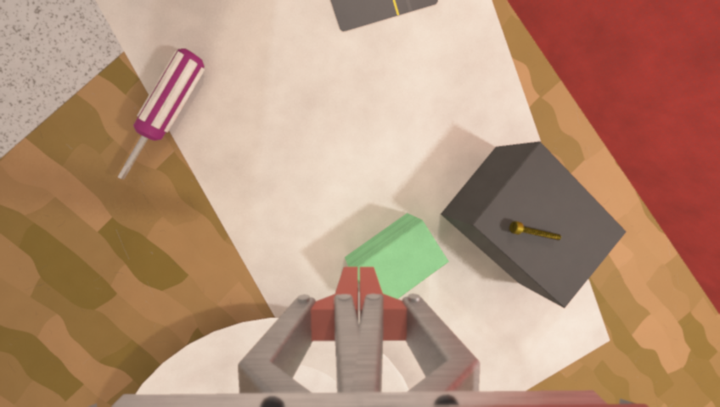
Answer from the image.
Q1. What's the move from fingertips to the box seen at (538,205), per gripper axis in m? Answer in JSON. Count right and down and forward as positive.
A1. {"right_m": 0.134, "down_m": -0.028, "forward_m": 0.073}

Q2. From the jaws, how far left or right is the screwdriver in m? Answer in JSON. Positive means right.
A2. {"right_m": -0.133}

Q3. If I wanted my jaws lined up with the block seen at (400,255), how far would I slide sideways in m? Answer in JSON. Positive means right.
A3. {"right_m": 0.031}

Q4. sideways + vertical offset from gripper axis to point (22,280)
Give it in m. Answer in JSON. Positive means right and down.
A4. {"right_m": -0.249, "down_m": 0.027}

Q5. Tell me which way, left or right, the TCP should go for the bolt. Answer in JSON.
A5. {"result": "right"}

